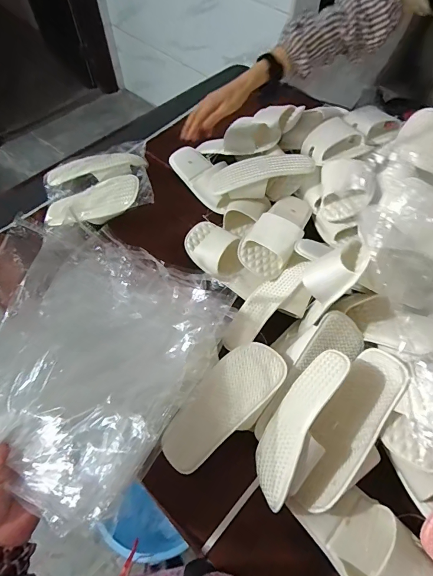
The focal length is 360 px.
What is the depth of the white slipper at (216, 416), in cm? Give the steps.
Edge pixels: (269, 347), (176, 471)
True span across the line of sight ≈ 23.7 cm
Span in pixels = √((269 - 176)² + (471 - 347)²) = 155 px
Depth = focal length × true span / span in pixels = 360 × 23.7 / 155 = 55.0 cm
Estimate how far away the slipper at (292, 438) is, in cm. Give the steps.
Edge pixels: (336, 350), (264, 498)
True span across the line of sight ≈ 23.3 cm
Span in pixels = √((336 - 264)² + (498 - 350)²) = 165 px
Depth = focal length × true span / span in pixels = 360 × 23.3 / 165 = 50.8 cm
